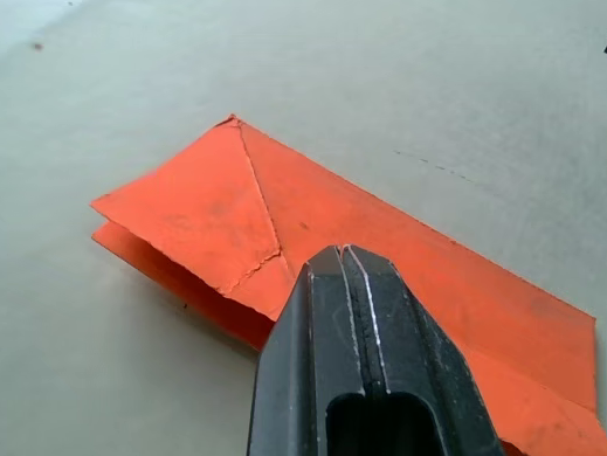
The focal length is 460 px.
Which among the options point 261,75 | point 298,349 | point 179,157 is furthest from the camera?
point 261,75

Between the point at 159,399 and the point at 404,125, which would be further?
the point at 404,125

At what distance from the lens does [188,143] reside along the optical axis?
15.3cm

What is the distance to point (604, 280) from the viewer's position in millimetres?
160

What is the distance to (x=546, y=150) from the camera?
0.635 feet

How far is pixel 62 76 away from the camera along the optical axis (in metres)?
0.161

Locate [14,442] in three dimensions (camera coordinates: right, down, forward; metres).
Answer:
(-0.062, 0.046, 0.098)

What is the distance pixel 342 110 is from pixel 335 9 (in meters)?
0.069

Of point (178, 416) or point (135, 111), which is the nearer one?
point (178, 416)

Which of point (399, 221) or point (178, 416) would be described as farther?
point (399, 221)

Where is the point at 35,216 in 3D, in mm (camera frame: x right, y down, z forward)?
(-74, -3, 127)

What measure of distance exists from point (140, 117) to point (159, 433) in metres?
0.101

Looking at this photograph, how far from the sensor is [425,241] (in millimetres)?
137

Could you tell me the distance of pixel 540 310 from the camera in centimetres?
14.1

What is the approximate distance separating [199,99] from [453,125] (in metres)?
0.101

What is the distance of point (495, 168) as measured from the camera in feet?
0.587

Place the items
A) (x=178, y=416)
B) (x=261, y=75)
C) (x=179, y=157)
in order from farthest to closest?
(x=261, y=75) > (x=179, y=157) > (x=178, y=416)

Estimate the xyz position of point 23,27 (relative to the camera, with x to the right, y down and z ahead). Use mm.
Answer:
(-104, -74, 170)

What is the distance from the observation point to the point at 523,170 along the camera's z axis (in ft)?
0.600

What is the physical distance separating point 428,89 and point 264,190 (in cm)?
10.2

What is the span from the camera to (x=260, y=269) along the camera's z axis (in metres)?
0.103

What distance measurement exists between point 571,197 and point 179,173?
152mm

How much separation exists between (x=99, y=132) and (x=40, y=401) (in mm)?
84
